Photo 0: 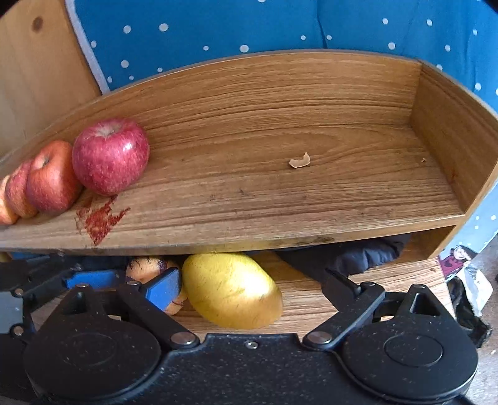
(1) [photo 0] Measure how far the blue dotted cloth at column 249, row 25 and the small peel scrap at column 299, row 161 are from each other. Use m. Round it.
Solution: Looks like 0.11 m.
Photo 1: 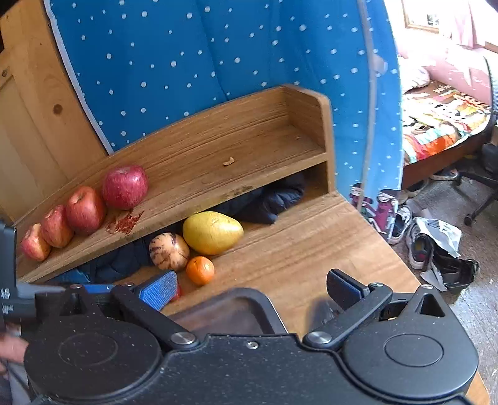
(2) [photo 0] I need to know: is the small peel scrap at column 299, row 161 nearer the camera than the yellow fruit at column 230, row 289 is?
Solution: no
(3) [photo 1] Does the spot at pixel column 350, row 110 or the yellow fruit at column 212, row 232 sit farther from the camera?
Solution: The spot at pixel column 350, row 110 sits farther back.
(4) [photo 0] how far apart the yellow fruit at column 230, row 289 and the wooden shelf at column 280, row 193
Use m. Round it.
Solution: It's about 0.07 m.
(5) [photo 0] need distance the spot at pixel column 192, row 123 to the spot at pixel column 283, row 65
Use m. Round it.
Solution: It's about 0.09 m.
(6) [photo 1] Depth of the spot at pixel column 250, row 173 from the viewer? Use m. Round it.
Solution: The spot at pixel column 250, row 173 sits about 0.29 m away.
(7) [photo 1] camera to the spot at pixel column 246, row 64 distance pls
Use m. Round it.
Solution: Somewhere near 0.29 m.
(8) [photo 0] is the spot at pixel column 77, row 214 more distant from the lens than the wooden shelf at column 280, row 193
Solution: yes
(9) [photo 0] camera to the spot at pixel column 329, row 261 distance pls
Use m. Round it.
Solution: 0.16 m or so.
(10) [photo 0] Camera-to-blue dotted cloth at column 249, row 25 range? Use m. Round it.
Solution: The camera is 0.13 m from the blue dotted cloth at column 249, row 25.
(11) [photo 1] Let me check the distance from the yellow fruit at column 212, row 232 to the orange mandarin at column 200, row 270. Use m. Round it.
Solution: Around 0.05 m, point to point.
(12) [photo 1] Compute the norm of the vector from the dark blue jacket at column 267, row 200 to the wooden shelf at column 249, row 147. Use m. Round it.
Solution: approx 0.09 m
